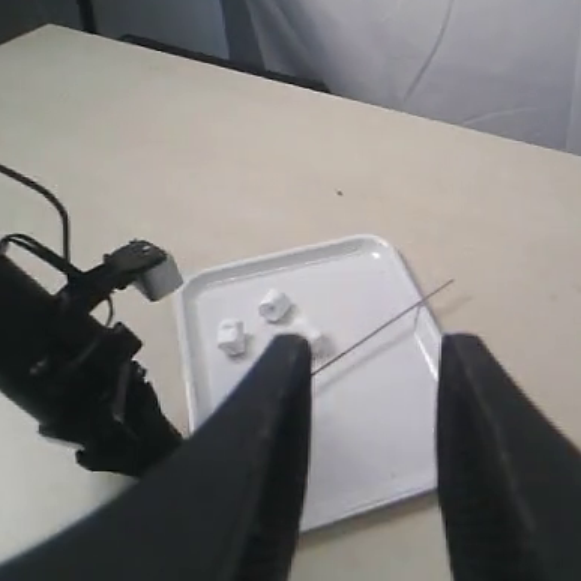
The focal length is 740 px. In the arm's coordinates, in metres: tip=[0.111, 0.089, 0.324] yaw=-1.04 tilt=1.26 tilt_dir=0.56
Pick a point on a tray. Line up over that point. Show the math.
Tray: pixel (374, 439)
Spot straight below the gripper: below the picture
Offset right in the picture ≈ -0.022 m
Offset up in the picture ≈ 0.222 m
Picture right, in the arm's axes = (cos(yaw), sin(yaw)) = (cos(-1.04), sin(-1.04)) = (0.506, -0.862)
Picture up, in the arm's axes = (-sin(yaw), cos(yaw)) = (0.862, 0.506)
Move = offset right × picture right + offset up × picture up = -0.022 × (0.506, -0.862) + 0.222 × (0.862, 0.506) = (0.180, 0.131) m
Goal = tip + move = (0.111, 0.089) + (0.180, 0.131) = (0.291, 0.220) m
Length of the move = √(0.180² + 0.131²) = 0.223 m
Lined up already (within 0.02 m)? 0.223 ≥ 0.02, so no
